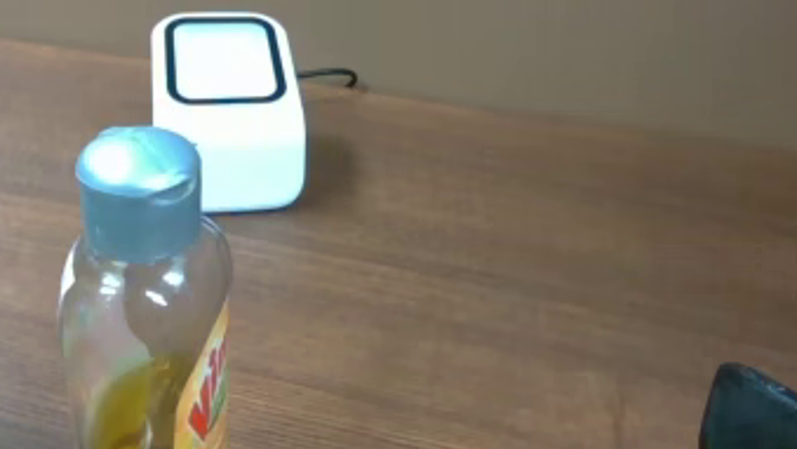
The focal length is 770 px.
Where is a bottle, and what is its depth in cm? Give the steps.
Pixel: (151, 266)
Opposite edges: (62, 337), (224, 335)
Size in pixels = sqrt((224 - 62)^2 + (337 - 335)^2) = 162 px
Real size ≈ 4.3 cm
Depth = focal length * real size / size in pixels = 770 * 4.3 / 162 = 20.4 cm
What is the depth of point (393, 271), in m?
0.42
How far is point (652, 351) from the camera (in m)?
0.38
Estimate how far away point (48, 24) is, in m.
0.69
